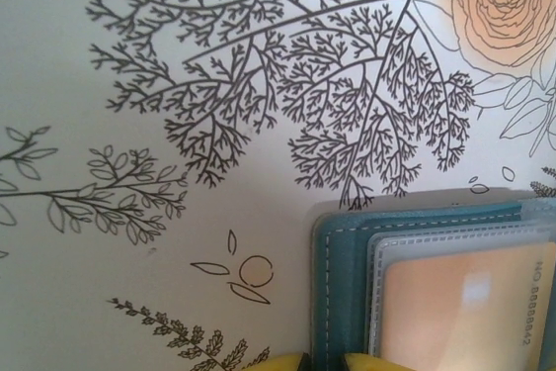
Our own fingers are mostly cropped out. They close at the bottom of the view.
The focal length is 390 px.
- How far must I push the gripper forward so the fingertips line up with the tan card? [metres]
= 0.010
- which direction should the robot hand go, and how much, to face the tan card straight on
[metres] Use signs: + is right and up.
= [+0.036, +0.009]
